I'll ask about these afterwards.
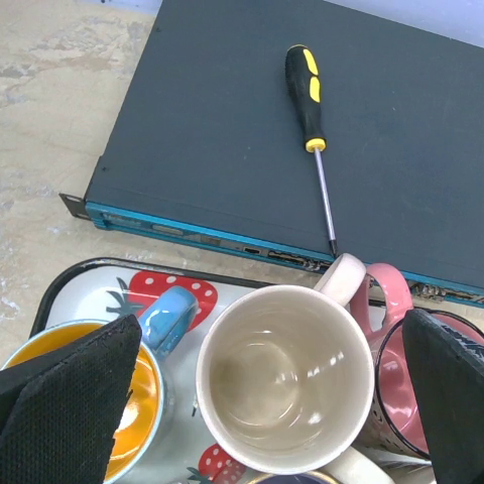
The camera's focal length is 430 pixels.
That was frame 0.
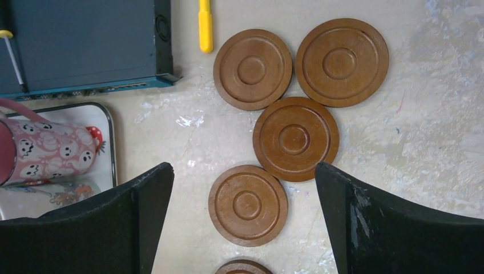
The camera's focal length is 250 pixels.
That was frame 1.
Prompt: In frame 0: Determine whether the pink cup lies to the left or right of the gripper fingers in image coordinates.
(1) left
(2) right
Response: (2) right

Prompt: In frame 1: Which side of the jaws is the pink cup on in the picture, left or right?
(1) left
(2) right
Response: (1) left

